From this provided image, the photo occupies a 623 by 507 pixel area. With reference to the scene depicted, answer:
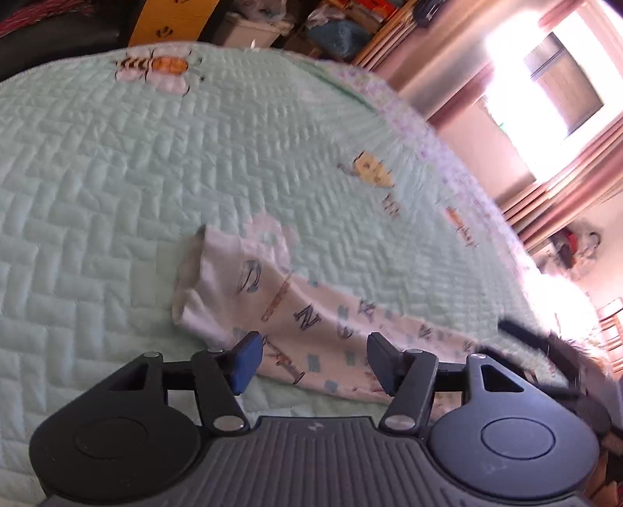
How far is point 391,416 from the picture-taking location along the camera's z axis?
62mm

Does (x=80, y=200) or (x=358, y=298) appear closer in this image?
(x=80, y=200)

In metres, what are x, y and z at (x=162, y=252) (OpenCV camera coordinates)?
(-0.094, -0.011, 0.163)

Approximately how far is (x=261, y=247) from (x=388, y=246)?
181mm

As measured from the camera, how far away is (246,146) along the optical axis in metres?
0.27

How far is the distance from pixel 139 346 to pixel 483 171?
8.366 feet

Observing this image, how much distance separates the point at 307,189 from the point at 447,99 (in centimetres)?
205.5

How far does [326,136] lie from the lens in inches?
15.19

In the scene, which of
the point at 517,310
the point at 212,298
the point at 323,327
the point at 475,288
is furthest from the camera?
the point at 517,310

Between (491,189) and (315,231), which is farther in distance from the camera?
(491,189)

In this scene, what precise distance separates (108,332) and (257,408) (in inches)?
3.68

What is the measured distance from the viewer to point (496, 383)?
0.08 m

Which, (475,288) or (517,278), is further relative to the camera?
(517,278)

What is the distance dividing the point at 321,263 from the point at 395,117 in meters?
0.81

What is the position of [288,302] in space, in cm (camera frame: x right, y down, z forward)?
(-1.7, 2.2, 19.0)

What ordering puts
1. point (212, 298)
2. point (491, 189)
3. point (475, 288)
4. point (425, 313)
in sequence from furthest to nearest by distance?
point (491, 189) → point (475, 288) → point (425, 313) → point (212, 298)

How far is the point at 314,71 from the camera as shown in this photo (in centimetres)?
54.6

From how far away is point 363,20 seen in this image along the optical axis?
1.36m

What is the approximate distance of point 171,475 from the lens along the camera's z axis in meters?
0.04

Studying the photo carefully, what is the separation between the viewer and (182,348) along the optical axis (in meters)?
0.14

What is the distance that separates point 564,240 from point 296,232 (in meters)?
2.57

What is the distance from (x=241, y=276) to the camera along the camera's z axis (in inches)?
7.08

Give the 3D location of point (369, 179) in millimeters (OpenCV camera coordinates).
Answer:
(78, -130, 400)
